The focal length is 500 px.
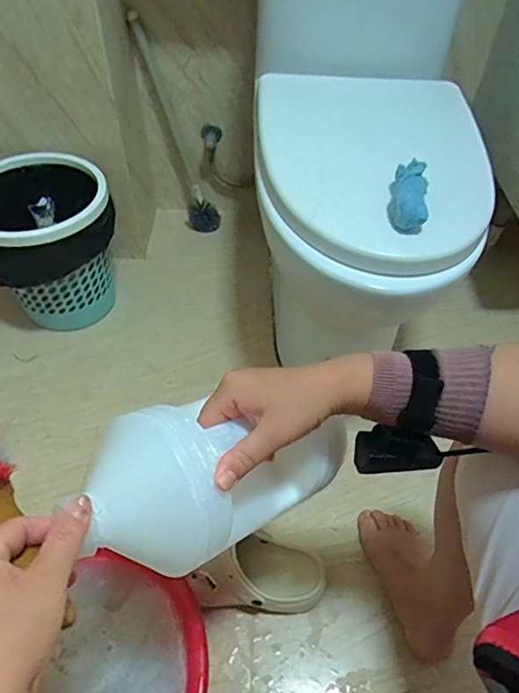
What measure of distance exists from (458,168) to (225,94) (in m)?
0.60

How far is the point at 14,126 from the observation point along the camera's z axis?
3.273ft

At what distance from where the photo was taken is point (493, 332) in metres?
1.09

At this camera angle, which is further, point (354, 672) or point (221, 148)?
point (221, 148)

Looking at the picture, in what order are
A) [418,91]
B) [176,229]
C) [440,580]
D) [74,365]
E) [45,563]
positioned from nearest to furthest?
1. [45,563]
2. [440,580]
3. [418,91]
4. [74,365]
5. [176,229]

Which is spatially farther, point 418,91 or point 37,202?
point 37,202

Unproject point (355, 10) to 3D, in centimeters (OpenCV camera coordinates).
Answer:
(18.1, -62.6, 95.4)

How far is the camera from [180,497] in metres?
0.35

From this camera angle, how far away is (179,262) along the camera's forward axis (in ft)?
4.03

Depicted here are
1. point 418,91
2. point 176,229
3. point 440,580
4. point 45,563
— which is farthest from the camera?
point 176,229

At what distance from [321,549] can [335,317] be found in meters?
0.38

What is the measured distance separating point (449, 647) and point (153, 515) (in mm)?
544

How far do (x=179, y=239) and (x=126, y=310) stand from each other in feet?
0.83

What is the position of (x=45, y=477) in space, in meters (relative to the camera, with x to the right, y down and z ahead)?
(-0.359, 0.222, 0.836)

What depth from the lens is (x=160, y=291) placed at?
1.17 meters

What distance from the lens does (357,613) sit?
720 mm

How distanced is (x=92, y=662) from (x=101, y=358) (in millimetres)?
571

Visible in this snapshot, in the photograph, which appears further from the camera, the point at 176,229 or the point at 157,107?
the point at 176,229

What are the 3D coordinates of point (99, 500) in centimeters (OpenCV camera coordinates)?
(-11.6, 11.2, 35.7)

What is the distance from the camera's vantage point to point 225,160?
1.25m

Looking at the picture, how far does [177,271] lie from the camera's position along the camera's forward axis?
1210 mm

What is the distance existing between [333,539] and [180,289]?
665 mm

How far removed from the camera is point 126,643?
0.62 meters
